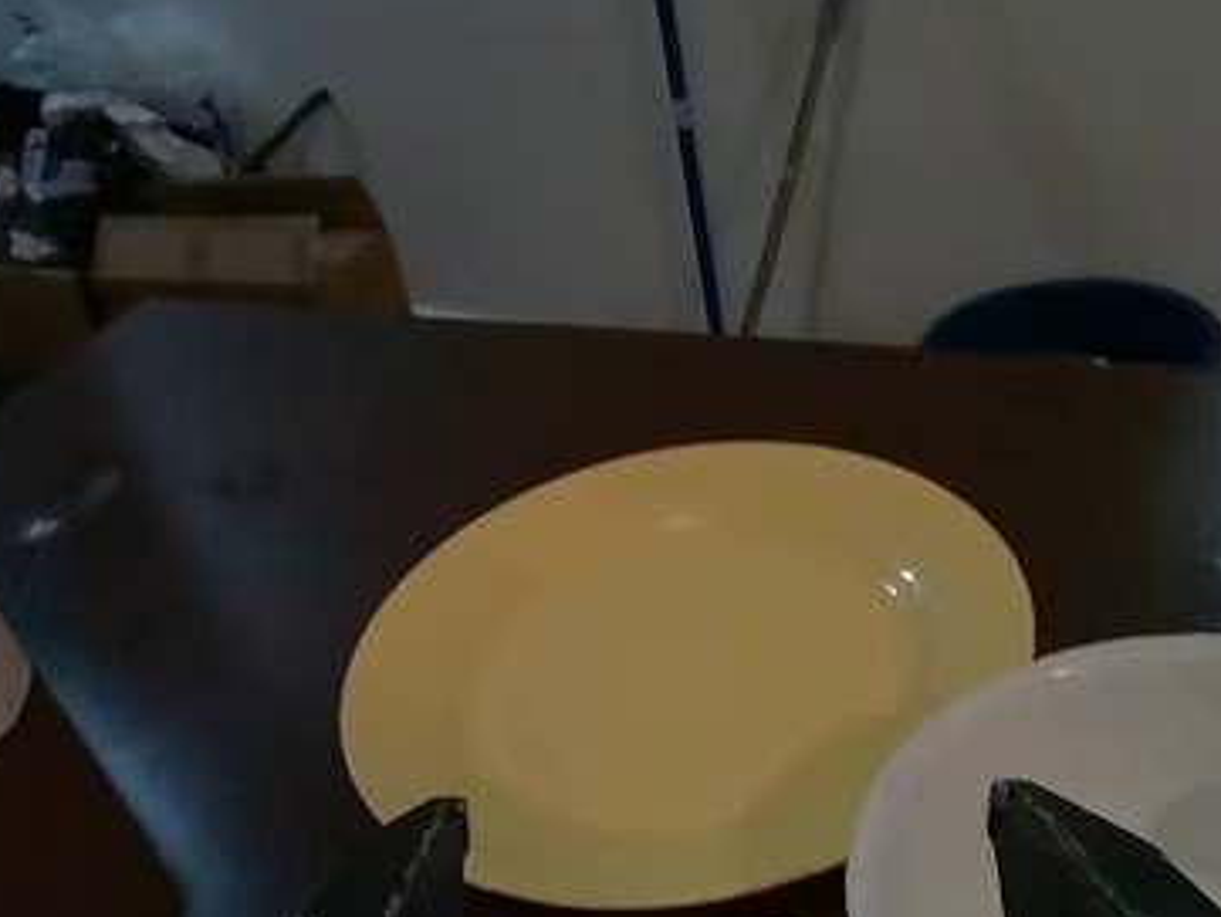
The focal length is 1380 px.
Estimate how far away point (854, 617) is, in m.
0.437
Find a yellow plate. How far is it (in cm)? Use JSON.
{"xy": [661, 664], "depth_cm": 43.9}
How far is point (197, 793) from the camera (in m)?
0.441
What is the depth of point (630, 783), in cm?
40.2
